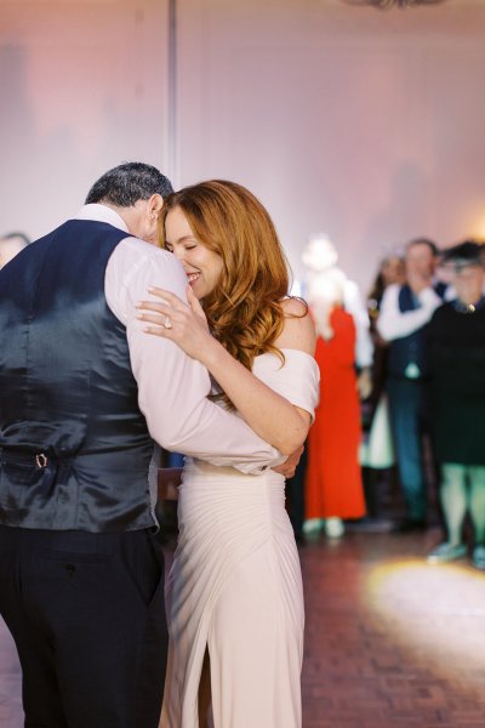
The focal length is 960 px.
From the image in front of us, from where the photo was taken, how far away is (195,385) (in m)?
1.59

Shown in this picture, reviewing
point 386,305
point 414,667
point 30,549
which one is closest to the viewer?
point 30,549

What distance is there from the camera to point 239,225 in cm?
197

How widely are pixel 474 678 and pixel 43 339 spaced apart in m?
2.34

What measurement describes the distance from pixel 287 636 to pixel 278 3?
17.1 ft

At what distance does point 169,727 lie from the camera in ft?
6.77

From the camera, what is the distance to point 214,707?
1938mm

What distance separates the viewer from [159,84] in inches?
246

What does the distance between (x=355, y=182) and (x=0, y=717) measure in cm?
444

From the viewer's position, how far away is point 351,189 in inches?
254

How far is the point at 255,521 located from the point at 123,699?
19.9 inches

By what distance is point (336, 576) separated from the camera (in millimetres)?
4672

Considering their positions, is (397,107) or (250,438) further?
(397,107)

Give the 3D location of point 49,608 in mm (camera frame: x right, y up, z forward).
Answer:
(-313, -396, 1556)

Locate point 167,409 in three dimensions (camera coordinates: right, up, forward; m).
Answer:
(-0.12, -0.07, 1.54)

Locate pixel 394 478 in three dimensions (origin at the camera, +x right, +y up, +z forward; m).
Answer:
(1.08, -0.82, 6.84)

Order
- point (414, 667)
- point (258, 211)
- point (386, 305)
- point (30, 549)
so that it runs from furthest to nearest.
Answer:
point (386, 305)
point (414, 667)
point (258, 211)
point (30, 549)

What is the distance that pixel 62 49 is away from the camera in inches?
243

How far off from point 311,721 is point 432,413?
7.73 ft

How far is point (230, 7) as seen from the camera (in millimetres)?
6293

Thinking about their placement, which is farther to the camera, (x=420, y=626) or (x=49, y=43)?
(x=49, y=43)

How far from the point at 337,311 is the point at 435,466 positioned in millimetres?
1014

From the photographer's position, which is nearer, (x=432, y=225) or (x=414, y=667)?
(x=414, y=667)
